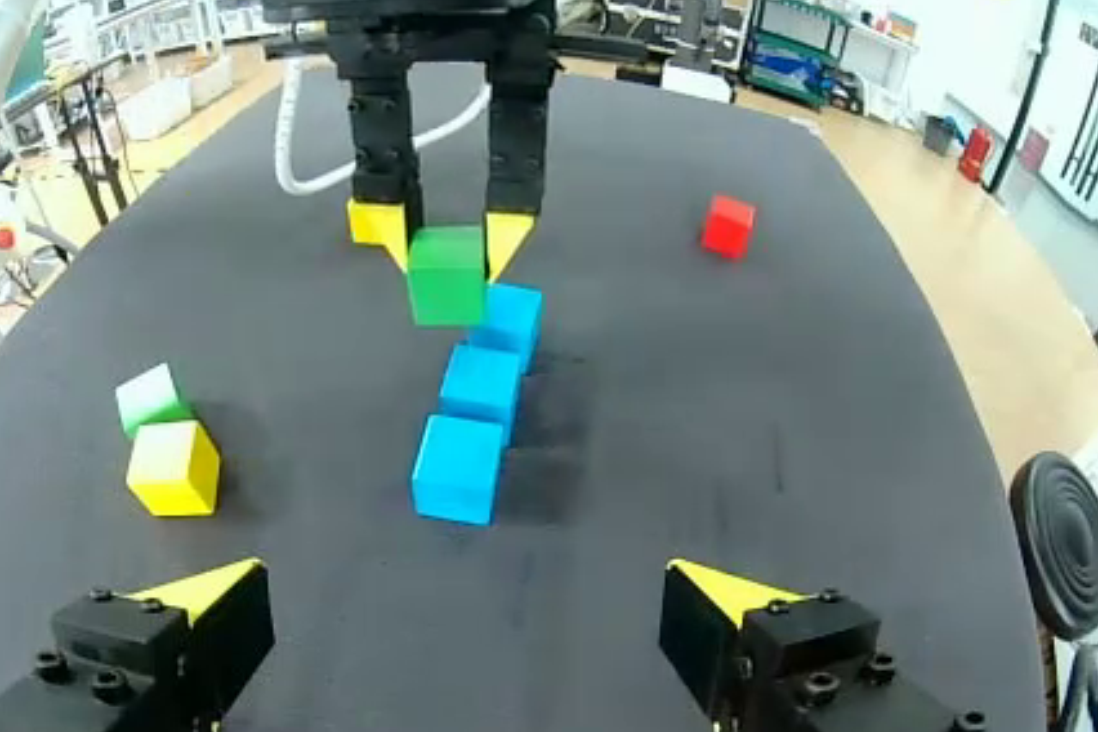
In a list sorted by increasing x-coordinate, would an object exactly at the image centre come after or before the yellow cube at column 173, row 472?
after
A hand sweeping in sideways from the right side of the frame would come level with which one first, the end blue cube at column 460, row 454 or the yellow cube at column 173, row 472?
the end blue cube
